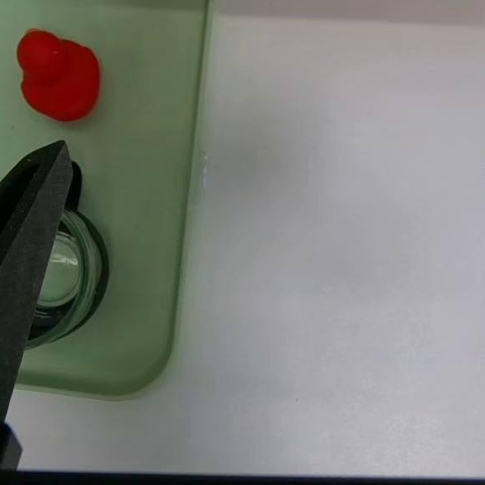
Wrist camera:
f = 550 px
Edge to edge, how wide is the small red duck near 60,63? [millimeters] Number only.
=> 45
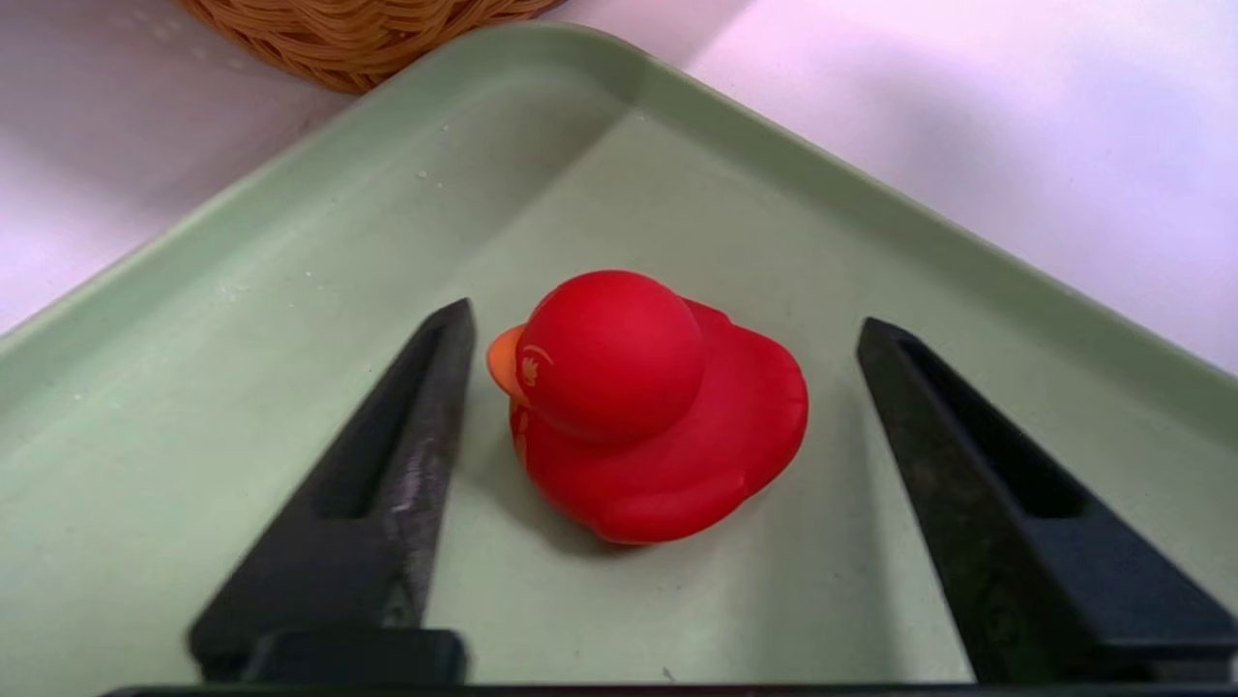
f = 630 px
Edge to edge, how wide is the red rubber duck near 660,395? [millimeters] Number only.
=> 44
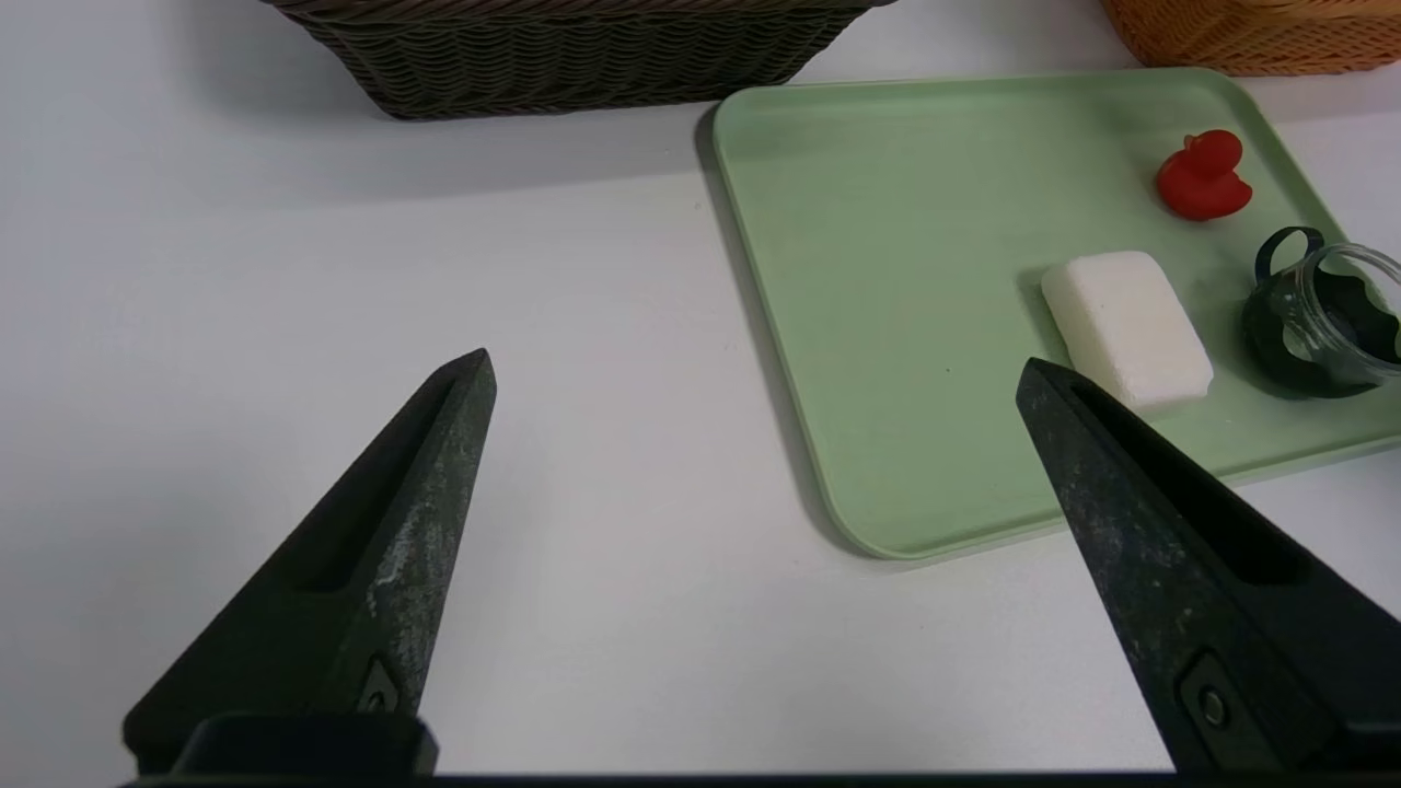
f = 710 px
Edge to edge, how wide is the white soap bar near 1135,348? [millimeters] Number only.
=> 63
